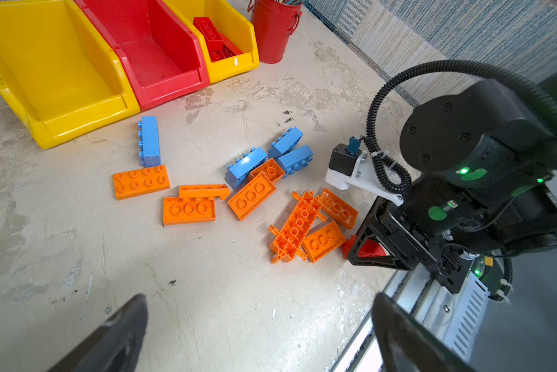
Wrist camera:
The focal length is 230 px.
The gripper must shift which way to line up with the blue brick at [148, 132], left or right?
left
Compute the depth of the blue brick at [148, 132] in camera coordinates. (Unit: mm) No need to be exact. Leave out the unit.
309
